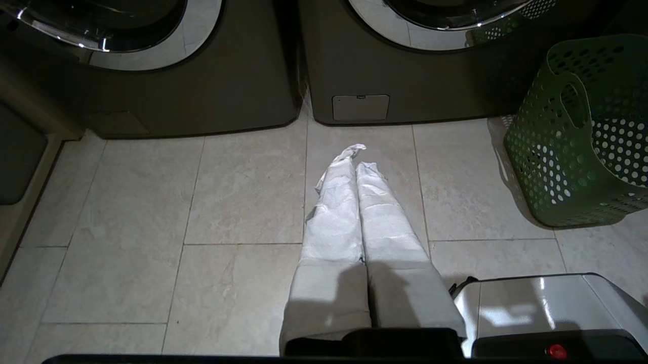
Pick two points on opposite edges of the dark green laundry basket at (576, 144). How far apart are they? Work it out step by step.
True size: about 44.5 cm
Opposite edges: (576, 40), (576, 225)
Apparent size = 225 - 40 = 185 px
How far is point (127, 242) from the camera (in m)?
0.954
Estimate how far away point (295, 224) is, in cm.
94.4
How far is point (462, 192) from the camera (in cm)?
95.5
